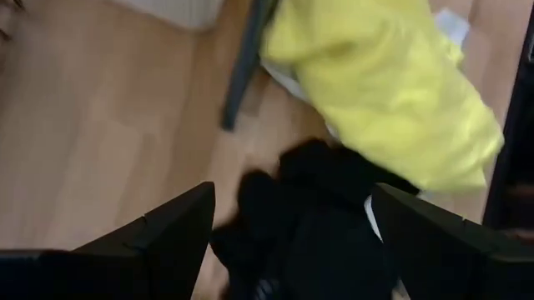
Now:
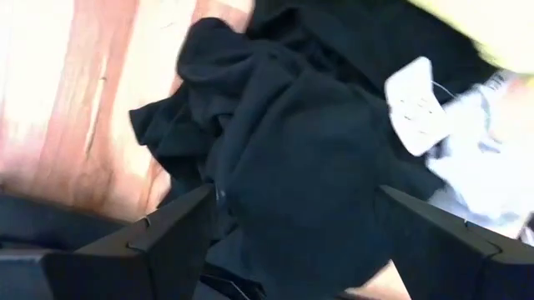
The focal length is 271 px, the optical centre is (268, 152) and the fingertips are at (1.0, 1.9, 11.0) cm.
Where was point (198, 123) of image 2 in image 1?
[255, 241]
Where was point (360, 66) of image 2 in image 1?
[349, 199]
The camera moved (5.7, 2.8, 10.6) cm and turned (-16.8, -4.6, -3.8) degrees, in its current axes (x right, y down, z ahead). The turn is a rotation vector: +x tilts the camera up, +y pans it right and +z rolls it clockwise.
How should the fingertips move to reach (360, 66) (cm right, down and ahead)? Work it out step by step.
Match in image 1: (349, 199)
Lens distortion: small
With the camera's turn undone = (349, 199) rotated by (16.8, 4.6, 3.8) degrees = (372, 125)
Parallax in y = 125 - 66 = 59 px
Pixels from centre = 125 - 152 = -27 px
Depth = (focal length · move down - pixels from centre · move ahead) / parallax = (271 · 2.8 - (-27) · 10.6) / 59 = (758.8 - (-286.2)) / 59 = 1045 / 59 = 17.7 cm
Right of the camera = (x - centre x) · depth / focal length = (360 - 268) · 17.7 / 271 = 6.0 cm
Down from the camera = (y - centre y) · depth / focal length = (66 - 152) · 17.7 / 271 = -5.6 cm
From the fingertips = (right, down, depth) - fingertips = (6.0, -5.6, 17.7) - (1.0, 1.9, 11.0) = (5.0, -7.5, 6.7) cm
Is that point where the fingertips would close? no
